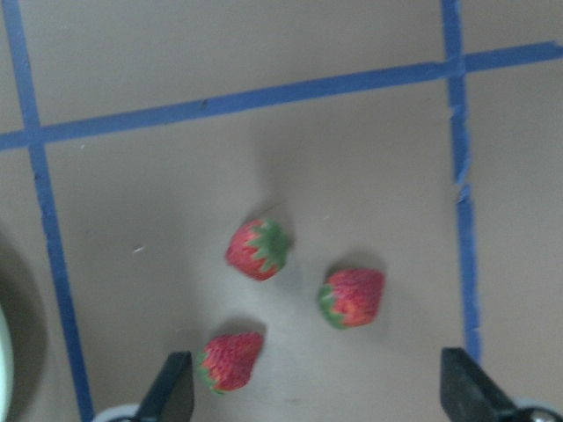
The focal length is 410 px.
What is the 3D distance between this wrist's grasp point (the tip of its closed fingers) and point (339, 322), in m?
0.054

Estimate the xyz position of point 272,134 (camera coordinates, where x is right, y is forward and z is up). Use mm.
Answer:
(-6, 228, 44)

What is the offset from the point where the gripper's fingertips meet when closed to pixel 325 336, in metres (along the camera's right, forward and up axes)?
(0.013, 0.079, -0.015)

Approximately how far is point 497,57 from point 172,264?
0.214 m

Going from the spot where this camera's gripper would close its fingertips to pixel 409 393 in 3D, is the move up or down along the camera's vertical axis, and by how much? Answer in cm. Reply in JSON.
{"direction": "down", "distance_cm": 4.9}

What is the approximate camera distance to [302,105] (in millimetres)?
226

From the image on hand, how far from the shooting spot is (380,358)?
0.239m

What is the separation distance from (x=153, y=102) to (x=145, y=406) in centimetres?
16.9

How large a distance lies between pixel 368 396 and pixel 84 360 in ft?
0.564

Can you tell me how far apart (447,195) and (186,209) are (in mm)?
148

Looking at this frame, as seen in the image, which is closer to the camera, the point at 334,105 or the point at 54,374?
the point at 334,105

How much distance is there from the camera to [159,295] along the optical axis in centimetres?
24.1

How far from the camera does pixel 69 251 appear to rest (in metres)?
0.240

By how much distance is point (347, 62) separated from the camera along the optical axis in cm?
22.2

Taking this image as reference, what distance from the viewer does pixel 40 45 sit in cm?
22.9

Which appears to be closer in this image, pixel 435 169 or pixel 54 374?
pixel 435 169

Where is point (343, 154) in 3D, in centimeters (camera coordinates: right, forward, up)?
(3.4, 22.8, 3.2)

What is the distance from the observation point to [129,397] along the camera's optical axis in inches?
9.78

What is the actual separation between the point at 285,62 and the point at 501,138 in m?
0.126

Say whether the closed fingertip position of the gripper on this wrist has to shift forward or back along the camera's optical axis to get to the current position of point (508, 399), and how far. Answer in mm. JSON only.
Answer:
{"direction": "back", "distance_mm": 49}

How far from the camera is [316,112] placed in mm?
226

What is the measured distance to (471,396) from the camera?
12.1 cm

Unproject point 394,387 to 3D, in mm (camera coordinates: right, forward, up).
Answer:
(66, 241, -103)

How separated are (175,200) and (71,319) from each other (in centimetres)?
9.7
